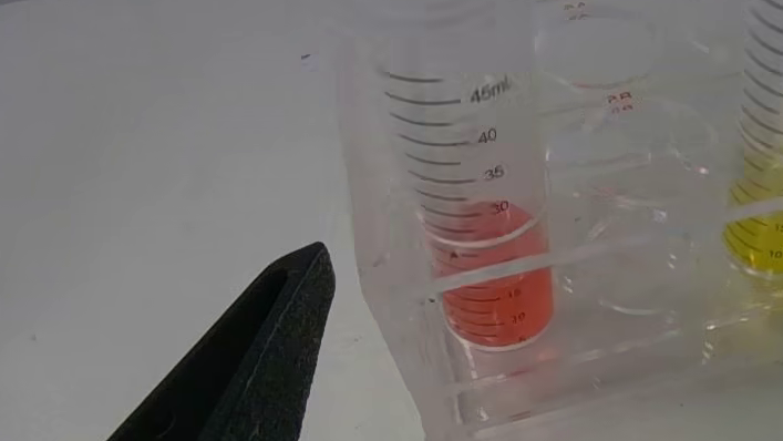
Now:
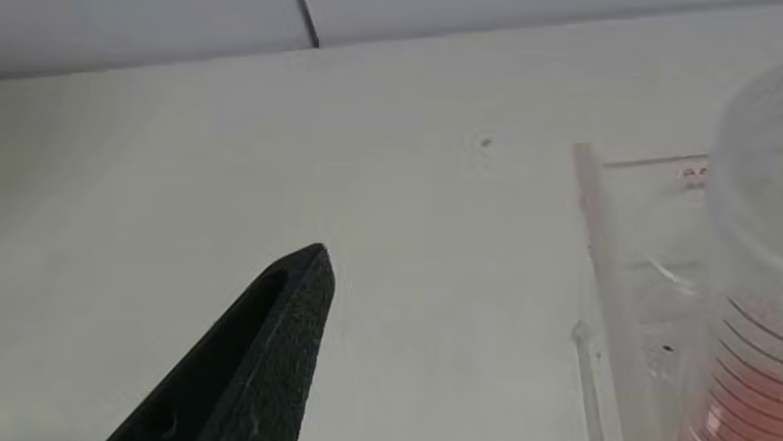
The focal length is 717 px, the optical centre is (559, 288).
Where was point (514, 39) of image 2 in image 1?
out of view
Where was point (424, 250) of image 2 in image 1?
[247, 157]
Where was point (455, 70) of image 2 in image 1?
out of view
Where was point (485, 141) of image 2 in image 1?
[297, 56]
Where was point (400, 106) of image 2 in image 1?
[216, 32]
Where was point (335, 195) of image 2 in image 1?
[160, 118]
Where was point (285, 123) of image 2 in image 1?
[105, 57]
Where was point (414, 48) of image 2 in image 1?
out of view
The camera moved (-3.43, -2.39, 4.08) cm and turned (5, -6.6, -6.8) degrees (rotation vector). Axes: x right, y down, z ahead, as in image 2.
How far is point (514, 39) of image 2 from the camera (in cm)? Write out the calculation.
Same point in image 1: out of view, so can't triangulate
Depth by eye ~ 30.4 cm
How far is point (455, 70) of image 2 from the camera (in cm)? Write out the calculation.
Same point in image 1: out of view, so can't triangulate
Depth by eye ~ 29.4 cm
